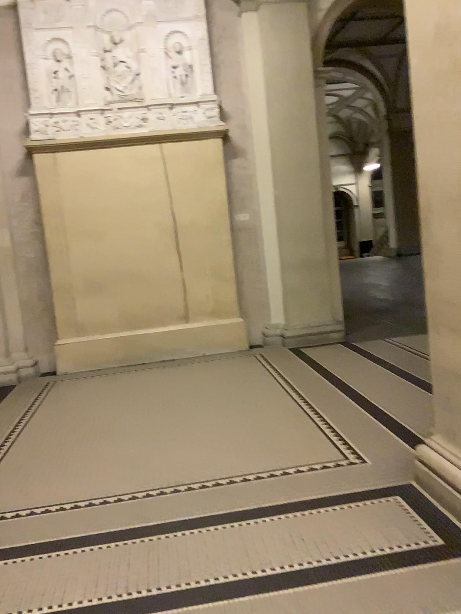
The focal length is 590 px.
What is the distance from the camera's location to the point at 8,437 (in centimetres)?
446

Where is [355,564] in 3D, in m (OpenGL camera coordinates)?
(0.51, -1.06, -2.47)

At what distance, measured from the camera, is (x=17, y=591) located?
8.22 feet

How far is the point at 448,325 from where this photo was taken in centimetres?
268

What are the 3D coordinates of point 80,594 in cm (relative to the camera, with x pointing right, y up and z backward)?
(-62, -118, -244)

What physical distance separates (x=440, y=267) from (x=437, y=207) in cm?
27

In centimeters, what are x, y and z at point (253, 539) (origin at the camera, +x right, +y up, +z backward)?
(10, -107, -273)

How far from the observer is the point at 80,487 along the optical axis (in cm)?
350

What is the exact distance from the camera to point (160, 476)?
355cm

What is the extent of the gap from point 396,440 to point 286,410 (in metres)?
0.99

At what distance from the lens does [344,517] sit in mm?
2857

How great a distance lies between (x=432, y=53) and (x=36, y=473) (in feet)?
10.7

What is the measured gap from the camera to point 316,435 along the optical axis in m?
3.95

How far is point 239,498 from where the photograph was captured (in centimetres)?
317

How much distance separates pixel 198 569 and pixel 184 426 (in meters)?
1.85

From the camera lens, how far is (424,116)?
2.64 meters

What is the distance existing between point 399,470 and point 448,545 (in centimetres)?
78
